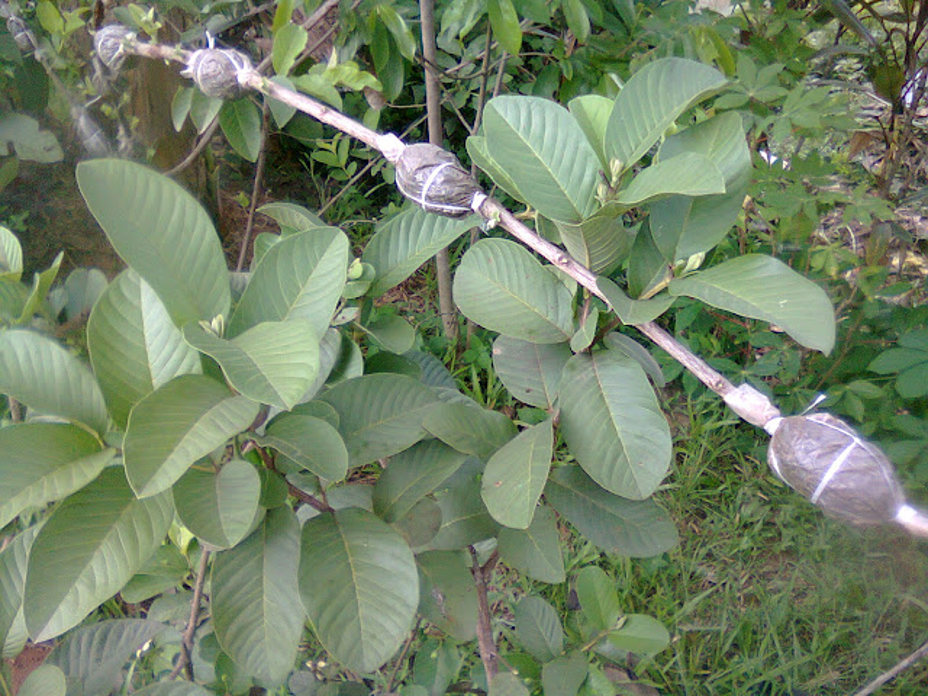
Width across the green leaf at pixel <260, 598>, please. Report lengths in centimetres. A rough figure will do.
6

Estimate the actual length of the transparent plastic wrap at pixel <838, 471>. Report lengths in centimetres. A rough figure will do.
11

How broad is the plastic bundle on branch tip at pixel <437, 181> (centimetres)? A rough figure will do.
5

